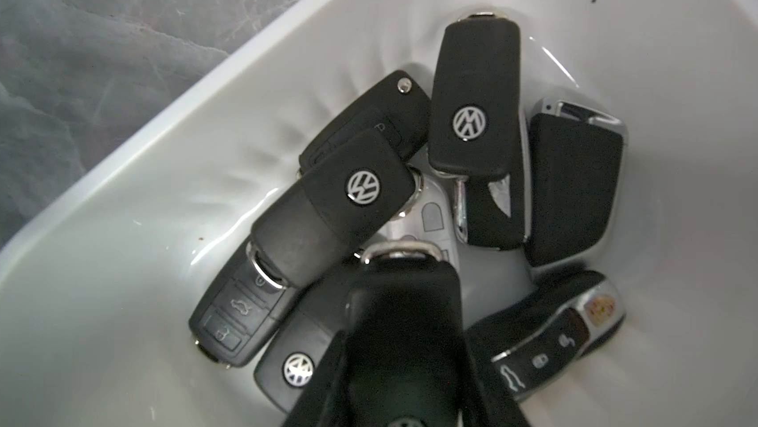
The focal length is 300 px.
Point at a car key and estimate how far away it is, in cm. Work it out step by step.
Location: (577, 137)
Opposite edges: (532, 189), (616, 192)
Apparent size = √((616 − 532)² + (192 − 189)²) = 84 px
True size ≈ 3.5 cm
Distance from the camera = focal length × true size / apparent size = 300 × 3.5 / 84 = 12.5 cm
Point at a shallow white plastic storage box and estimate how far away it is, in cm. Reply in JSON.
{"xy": [84, 370], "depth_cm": 10.1}
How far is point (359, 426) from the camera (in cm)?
7.7
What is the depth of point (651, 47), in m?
0.107
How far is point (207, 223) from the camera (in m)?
0.132
